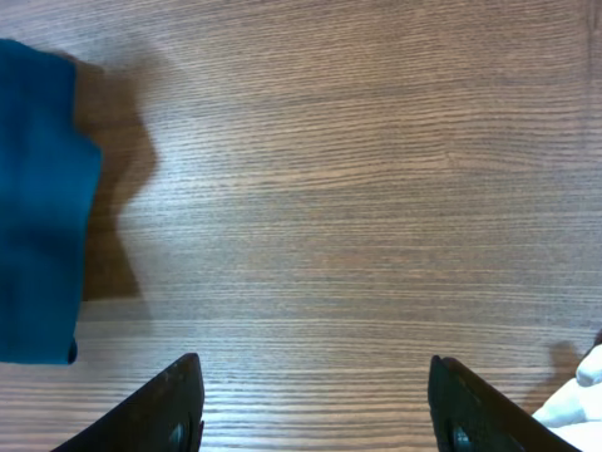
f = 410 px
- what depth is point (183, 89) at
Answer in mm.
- That's 261 millimetres.
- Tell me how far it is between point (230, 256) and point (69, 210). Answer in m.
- That's roughly 0.105 metres.
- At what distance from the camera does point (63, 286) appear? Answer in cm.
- About 26.9 centimetres.
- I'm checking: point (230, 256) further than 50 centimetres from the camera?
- no
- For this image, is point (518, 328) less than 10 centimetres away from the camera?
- no
